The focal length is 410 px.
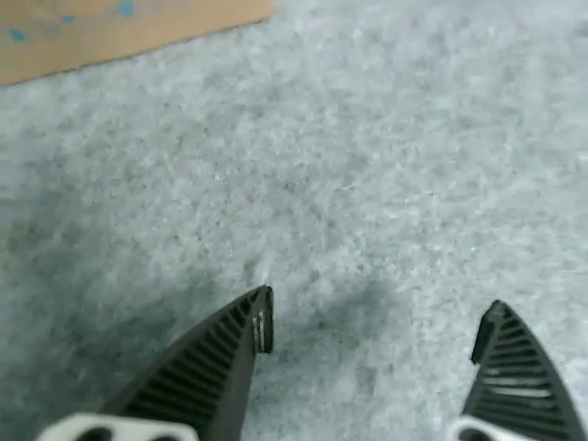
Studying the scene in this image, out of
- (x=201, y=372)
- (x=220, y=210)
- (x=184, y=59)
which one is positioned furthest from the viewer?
(x=184, y=59)

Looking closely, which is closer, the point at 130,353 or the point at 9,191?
the point at 130,353

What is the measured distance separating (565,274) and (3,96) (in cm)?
24.8

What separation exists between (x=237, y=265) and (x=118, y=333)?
0.049 metres

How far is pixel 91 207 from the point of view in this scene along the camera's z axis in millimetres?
167

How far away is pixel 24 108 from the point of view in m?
0.184

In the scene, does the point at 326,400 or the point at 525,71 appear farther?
the point at 525,71

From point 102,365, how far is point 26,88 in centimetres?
13.0

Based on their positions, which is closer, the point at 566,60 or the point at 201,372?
the point at 201,372

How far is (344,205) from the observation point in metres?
0.165

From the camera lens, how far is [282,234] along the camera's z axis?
163mm

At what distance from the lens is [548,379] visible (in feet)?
0.277

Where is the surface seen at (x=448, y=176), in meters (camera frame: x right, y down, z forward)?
(0.058, -0.018, 0.167)

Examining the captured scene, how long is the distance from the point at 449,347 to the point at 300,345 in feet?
0.174

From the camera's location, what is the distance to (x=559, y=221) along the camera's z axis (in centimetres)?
16.0

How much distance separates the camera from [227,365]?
3.74 inches

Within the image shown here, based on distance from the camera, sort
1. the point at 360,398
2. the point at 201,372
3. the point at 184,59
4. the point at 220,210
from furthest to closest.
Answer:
1. the point at 184,59
2. the point at 220,210
3. the point at 360,398
4. the point at 201,372

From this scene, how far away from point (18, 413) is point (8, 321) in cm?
3.3

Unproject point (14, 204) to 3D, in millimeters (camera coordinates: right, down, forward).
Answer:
(-118, -7, 169)

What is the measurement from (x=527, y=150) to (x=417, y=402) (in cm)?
10.8

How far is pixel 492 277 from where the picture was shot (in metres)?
0.155

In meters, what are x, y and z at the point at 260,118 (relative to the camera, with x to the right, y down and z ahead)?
(-0.019, -0.044, 0.178)

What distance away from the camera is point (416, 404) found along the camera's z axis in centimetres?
14.3
